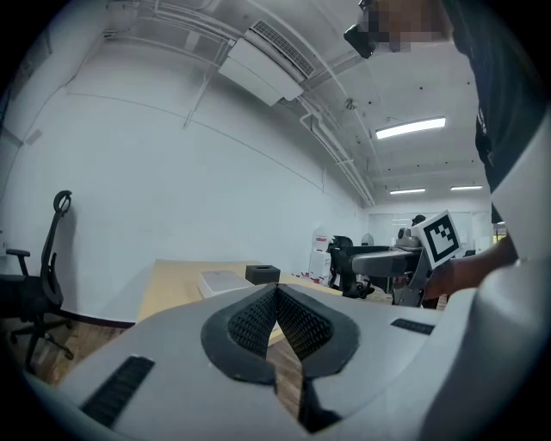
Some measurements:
<question>Estimate how far the spot at [389, 202] lies from the spot at [179, 224] in the physical scene. Give it in centimeters. Reply in plain English.</question>
<answer>637 cm or so.</answer>
<question>Compute the depth of the spot at [329, 226] in camera coordinates. Give it in centimeters. Reply in plain English.</question>
<answer>Approximately 277 cm.</answer>
<question>Could you estimate how far the spot at [379, 186] is from the camera in centimeters? Reply in plain English.</question>
<answer>That's 449 cm.</answer>
<question>How much farther off is the spot at [236, 122] than the spot at [179, 224] in centimeters? Reply in plain English.</question>
<answer>Something like 35 cm.</answer>
